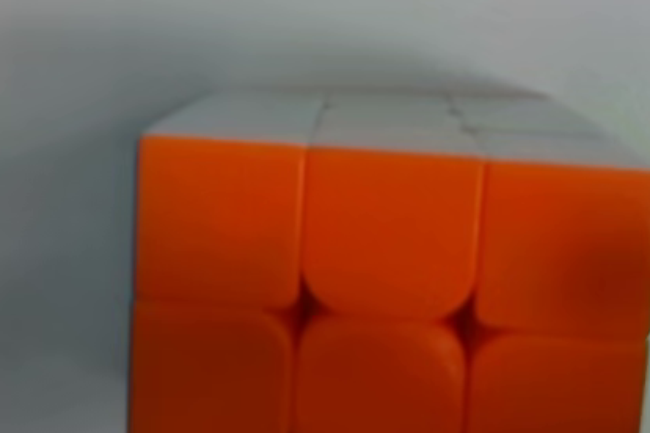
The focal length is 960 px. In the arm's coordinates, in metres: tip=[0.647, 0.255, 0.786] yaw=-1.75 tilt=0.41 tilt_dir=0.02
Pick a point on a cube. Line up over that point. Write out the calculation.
Cube: pixel (394, 287)
Going straight down, the gripper lands at: (346, 363)
Offset right in the picture ≈ 0.007 m
Offset up in the picture ≈ 0.013 m
Picture right, in the arm's axes = (cos(yaw), sin(yaw)) = (cos(-1.75), sin(-1.75)) = (-0.178, -0.984)
Picture up, in the arm's axes = (-sin(yaw), cos(yaw)) = (0.984, -0.178)
Move = offset right · picture right + offset up · picture up = 0.007 · (-0.178, -0.984) + 0.013 · (0.984, -0.178) = (0.012, -0.009) m
Target = tip + move = (0.647, 0.255) + (0.012, -0.009) = (0.659, 0.246) m
Distance to move = √(0.012² + (-0.009)²) = 0.015 m
Lined up already (within 0.02 m)? 0.015 < 0.02, so yes
